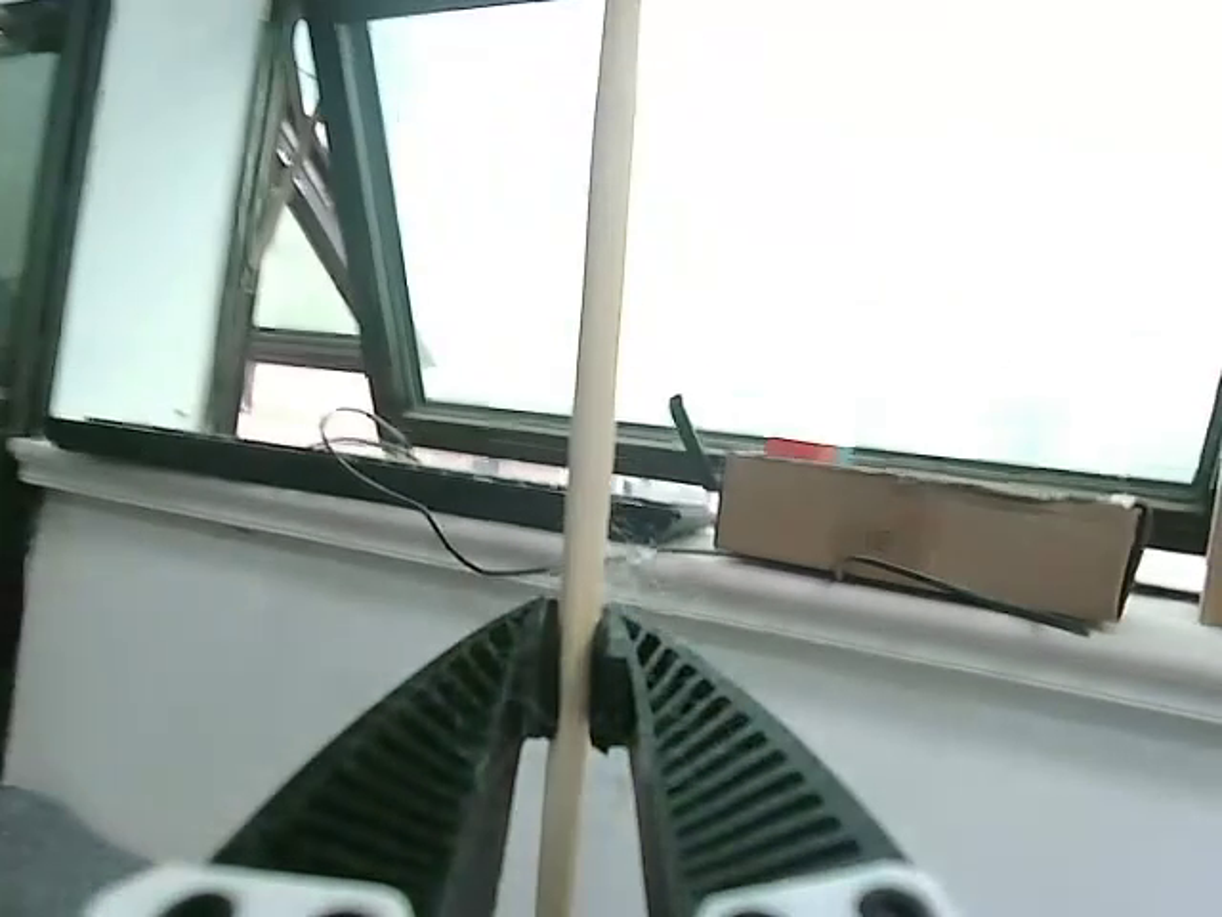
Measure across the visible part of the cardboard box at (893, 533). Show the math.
True size ≈ 17.3 cm
Edge pixels: (720, 513), (1137, 563)
Apparent size = √((1137 - 720)² + (563 - 513)²) = 420 px
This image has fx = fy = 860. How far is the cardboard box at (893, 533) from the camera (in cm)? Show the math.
Depth = focal length · true size / apparent size = 860 · 17.3 / 420 = 35.4 cm
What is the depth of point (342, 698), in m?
0.52
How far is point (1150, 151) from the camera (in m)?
0.61
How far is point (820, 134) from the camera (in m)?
0.69
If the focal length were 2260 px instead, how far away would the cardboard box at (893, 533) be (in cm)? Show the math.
Depth = focal length · true size / apparent size = 2260 · 17.3 / 420 = 93.1 cm
